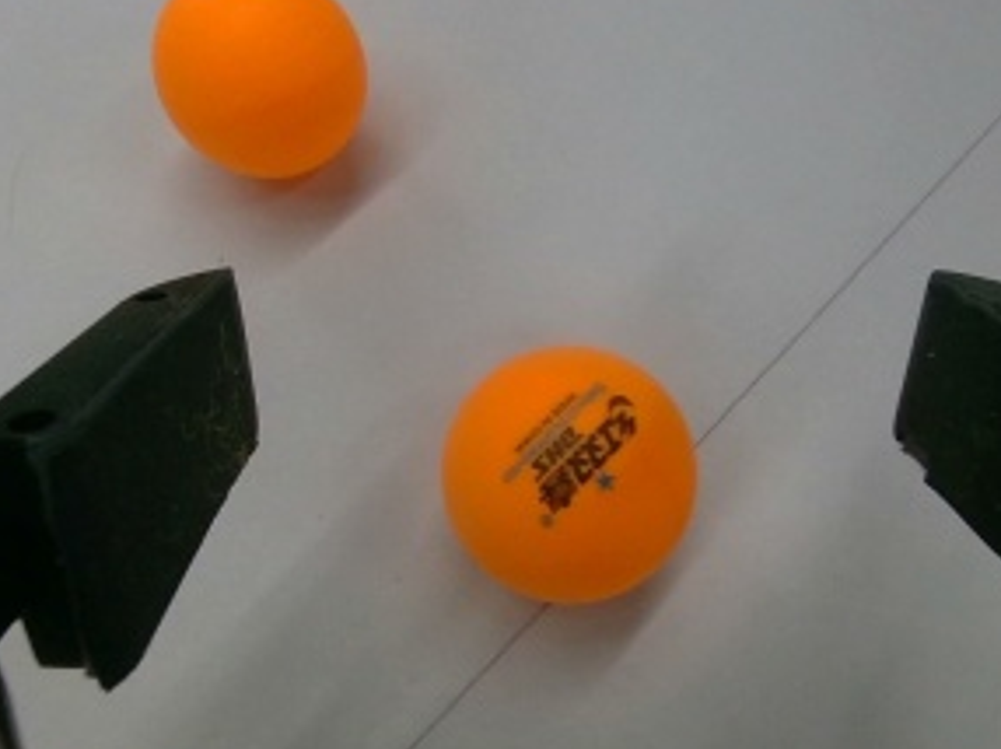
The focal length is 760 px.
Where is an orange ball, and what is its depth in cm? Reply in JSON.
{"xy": [257, 50], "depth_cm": 13.4}
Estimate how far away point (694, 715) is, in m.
0.126
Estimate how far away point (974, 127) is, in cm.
17.8
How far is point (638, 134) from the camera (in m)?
0.172
